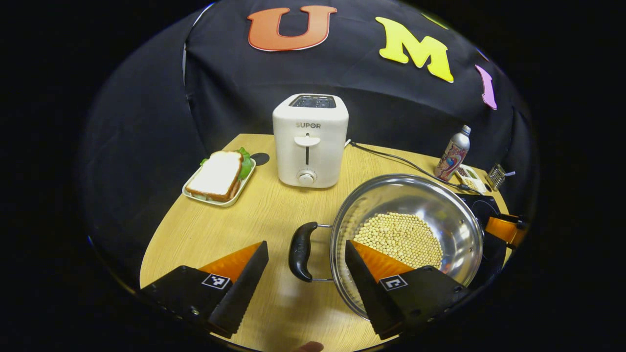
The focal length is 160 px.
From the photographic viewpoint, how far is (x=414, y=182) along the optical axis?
0.752 feet

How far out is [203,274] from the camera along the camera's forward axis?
0.065 meters

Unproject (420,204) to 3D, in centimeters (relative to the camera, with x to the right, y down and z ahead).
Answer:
(20.0, 5.3, 23.3)

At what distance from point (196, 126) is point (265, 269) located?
582mm

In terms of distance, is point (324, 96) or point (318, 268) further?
point (324, 96)

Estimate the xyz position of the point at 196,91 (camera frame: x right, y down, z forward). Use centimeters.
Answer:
(-41.8, -35.9, 36.4)

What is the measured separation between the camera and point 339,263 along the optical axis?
0.132 m

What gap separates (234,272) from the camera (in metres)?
0.084

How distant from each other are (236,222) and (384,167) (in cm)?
34.6

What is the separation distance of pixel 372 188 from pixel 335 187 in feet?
0.294

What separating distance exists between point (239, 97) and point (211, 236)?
0.479 metres

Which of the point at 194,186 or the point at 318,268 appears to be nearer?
the point at 318,268

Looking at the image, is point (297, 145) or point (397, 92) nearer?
point (297, 145)

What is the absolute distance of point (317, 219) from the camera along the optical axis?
0.789ft

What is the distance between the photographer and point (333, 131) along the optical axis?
209 millimetres

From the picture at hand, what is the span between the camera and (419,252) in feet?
0.593

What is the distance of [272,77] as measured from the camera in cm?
38.5
